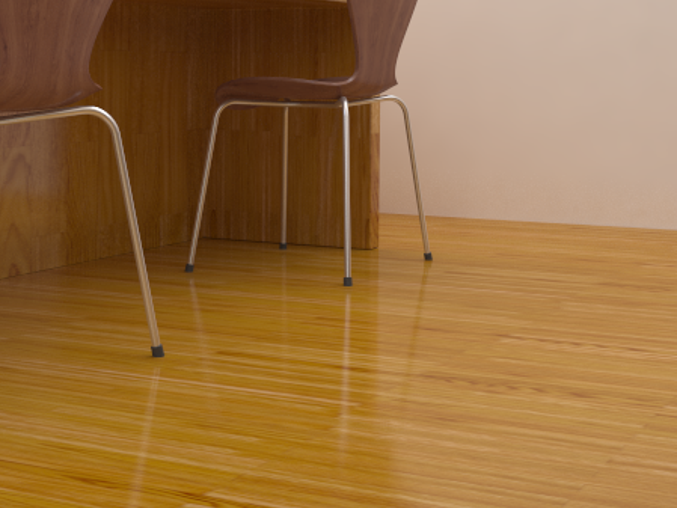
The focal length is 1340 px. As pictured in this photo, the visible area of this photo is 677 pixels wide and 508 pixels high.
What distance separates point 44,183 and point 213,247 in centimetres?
52

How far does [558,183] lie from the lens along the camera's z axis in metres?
3.66

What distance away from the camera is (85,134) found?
281 centimetres

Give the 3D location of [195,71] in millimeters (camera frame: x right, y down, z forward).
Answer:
(-345, -439, 3188)

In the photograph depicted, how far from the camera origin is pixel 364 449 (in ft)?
4.78

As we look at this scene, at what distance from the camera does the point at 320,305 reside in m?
2.35

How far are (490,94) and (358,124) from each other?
771mm

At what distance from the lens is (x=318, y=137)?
10.2 feet

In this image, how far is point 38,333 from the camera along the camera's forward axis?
2066mm

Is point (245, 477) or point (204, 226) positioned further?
point (204, 226)

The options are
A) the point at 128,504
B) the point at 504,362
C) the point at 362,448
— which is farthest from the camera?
the point at 504,362

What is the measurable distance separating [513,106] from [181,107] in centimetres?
101

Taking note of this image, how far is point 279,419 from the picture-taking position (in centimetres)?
158

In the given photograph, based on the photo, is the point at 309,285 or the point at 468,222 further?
the point at 468,222

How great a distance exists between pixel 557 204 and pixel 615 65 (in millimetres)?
405

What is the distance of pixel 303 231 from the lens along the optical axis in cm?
315

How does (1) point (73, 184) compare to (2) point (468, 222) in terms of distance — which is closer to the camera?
(1) point (73, 184)

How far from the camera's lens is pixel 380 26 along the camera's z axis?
2.66m

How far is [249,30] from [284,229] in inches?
19.3

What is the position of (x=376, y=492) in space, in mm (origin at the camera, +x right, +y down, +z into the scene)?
(36, 230, 1313)

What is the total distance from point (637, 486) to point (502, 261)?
1585 millimetres

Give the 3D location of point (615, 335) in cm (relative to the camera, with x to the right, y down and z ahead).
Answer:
(43, 13, 211)

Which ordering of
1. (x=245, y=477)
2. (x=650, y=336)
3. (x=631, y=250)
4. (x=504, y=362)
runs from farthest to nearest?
(x=631, y=250) > (x=650, y=336) > (x=504, y=362) > (x=245, y=477)
